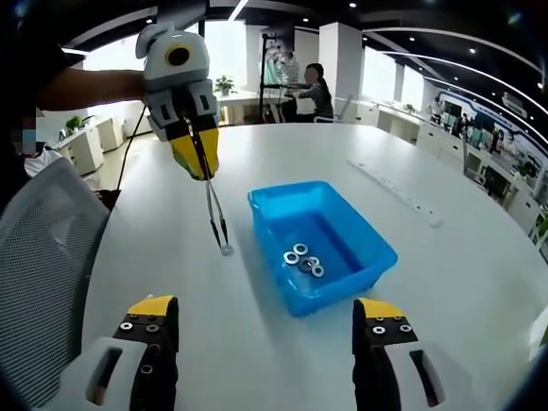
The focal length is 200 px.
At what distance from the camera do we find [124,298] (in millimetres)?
167

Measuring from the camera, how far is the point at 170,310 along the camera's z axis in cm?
11.6

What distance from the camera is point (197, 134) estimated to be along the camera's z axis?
0.177 meters

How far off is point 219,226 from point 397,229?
0.288 metres

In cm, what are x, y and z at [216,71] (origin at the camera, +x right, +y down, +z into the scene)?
(-104.7, -252.5, 302.2)

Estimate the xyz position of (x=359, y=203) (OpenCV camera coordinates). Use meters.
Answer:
(0.159, -0.004, 0.348)

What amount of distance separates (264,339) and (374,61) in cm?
545.4

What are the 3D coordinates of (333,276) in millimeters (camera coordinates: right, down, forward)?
(69, 82, 215)

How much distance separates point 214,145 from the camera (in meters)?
0.178

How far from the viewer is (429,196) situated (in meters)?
0.388

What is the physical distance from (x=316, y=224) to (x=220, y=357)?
0.219m

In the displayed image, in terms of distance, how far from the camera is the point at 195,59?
16.1 cm

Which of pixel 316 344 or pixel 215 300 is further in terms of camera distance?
pixel 215 300

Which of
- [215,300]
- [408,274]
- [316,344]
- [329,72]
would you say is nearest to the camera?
[316,344]

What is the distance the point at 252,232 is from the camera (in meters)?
0.275

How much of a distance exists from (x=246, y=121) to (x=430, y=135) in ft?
8.381

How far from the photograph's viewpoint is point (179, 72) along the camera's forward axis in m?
0.164

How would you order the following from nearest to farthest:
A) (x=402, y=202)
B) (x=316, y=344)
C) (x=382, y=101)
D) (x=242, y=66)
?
(x=316, y=344) → (x=402, y=202) → (x=242, y=66) → (x=382, y=101)

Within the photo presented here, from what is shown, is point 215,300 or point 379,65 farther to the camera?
point 379,65

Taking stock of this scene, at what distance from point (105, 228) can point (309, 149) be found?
21.78 inches

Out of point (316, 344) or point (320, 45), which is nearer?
point (316, 344)

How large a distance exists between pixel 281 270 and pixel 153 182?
1.193 feet

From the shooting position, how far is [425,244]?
0.849 feet
